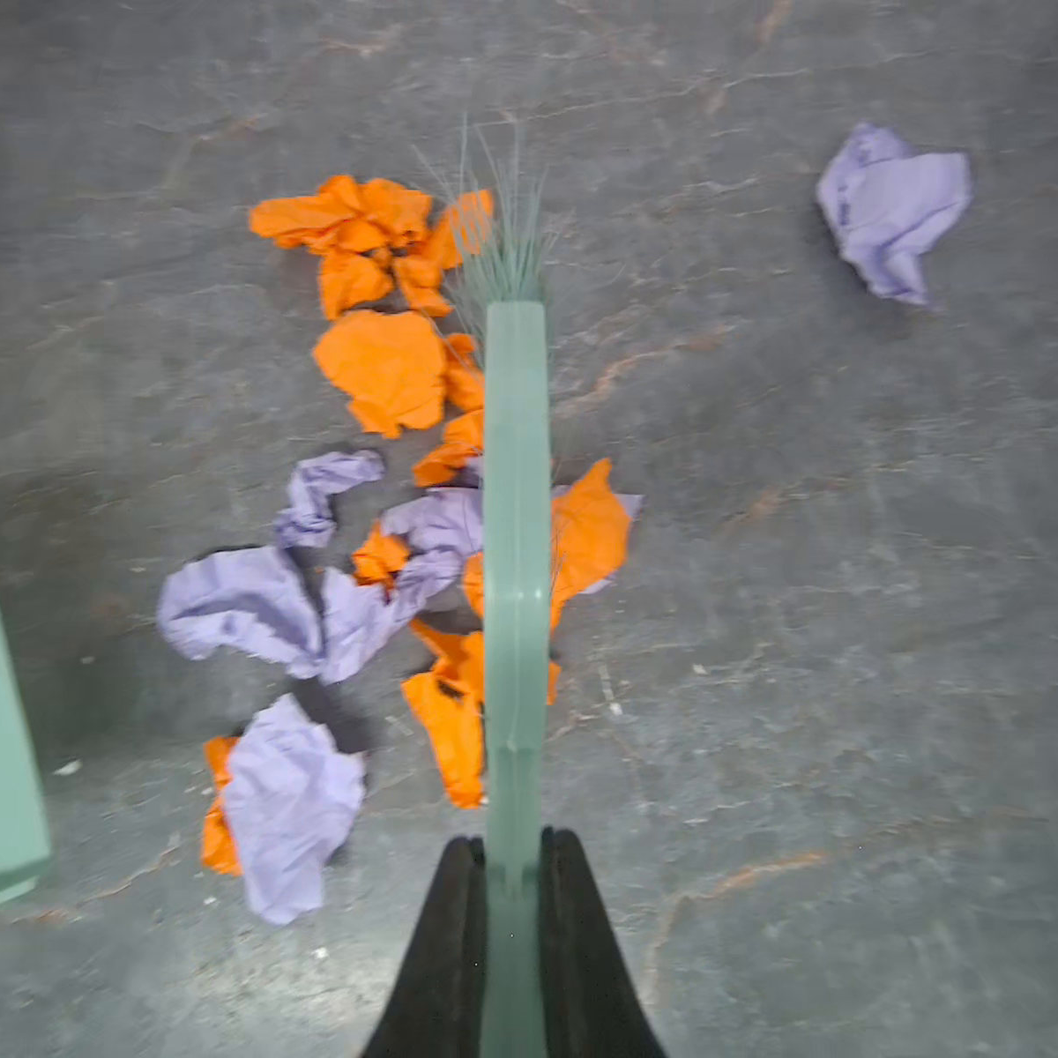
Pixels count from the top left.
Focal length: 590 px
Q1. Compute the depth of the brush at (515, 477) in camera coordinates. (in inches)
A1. I'd say 3.3 inches.

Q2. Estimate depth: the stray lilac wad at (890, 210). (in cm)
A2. It's 33.8 centimetres away.

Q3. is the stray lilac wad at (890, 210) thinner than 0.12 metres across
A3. yep

